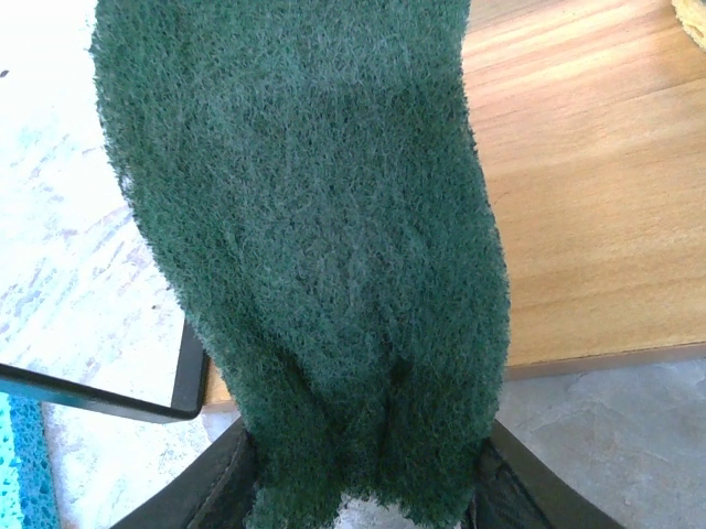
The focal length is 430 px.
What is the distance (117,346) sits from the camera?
7.26 inches

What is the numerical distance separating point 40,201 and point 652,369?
12.92 inches

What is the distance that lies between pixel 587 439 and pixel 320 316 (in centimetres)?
7.8

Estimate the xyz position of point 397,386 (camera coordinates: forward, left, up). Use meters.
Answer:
(0.082, -0.008, -0.023)

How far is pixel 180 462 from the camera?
0.147m

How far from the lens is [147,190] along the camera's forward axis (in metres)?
0.074

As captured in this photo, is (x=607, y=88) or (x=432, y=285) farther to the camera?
(x=607, y=88)

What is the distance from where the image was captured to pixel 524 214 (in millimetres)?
128

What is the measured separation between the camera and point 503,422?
11.5 centimetres

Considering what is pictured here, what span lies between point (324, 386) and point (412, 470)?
0.075 feet

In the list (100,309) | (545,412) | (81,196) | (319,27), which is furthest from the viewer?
(81,196)

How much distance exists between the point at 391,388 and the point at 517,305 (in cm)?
5.2

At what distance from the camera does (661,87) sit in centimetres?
13.0

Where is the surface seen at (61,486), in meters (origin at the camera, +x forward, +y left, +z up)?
(0.161, 0.112, -0.084)

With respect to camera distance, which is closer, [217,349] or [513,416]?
[217,349]

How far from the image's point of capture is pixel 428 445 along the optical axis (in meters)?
0.079

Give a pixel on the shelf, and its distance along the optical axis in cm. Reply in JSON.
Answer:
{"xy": [585, 220], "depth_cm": 12.0}

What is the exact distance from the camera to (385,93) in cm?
7.2
